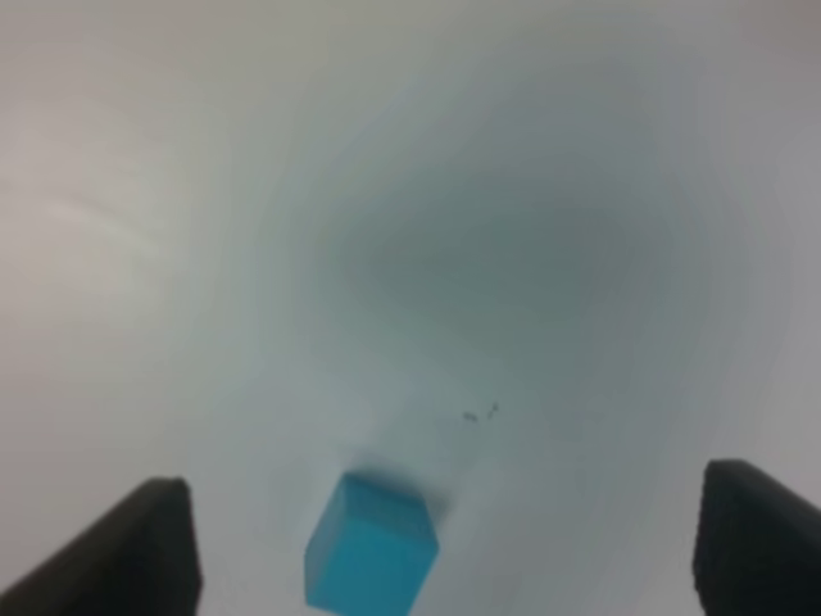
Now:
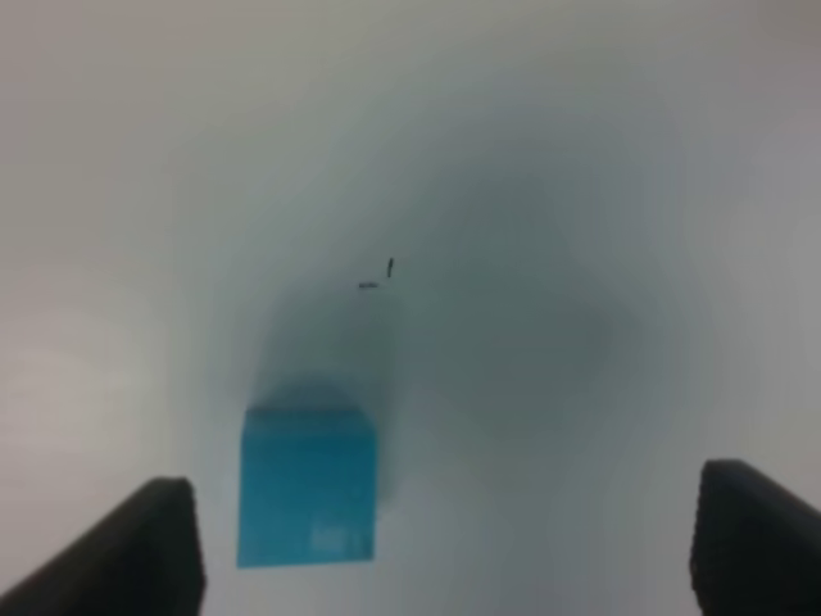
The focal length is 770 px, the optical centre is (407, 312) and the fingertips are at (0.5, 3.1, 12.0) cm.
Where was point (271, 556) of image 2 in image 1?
[333, 607]
